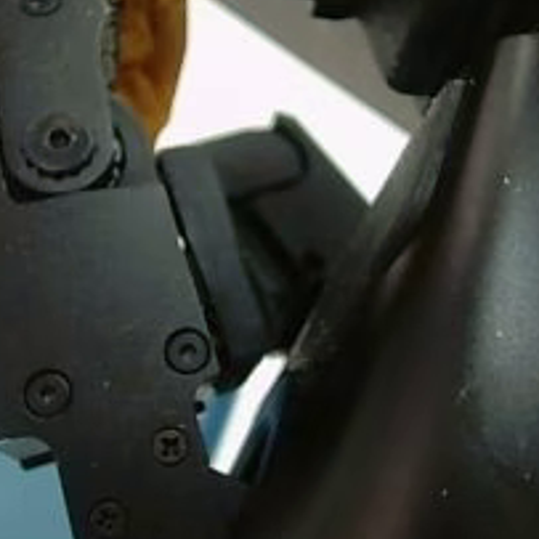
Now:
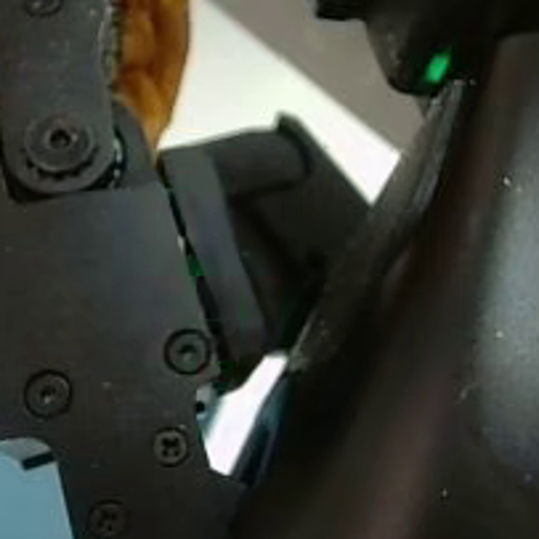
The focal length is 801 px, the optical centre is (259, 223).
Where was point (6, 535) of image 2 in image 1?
[24, 538]
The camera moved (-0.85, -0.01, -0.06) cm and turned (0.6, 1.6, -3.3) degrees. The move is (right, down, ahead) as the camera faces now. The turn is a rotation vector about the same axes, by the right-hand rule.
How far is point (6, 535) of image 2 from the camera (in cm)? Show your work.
Match in image 1: (24, 538)
Lens distortion: small
Corrected for the turn = (24, 538) rotated by (-0.6, -1.6, 3.3) degrees = (-20, 536)
Disparity in x = -20 - 6 = -26 px
Pixels from centre = -20 - 259 = -279 px
Depth = (focal length · move right - pixels from centre · move ahead) / disparity = (801 · (-0.85) - (-279) · (-0.06)) / (-26) = (-680.85 - 16.74) / (-26) = -697.59 / (-26) = 26.8 cm
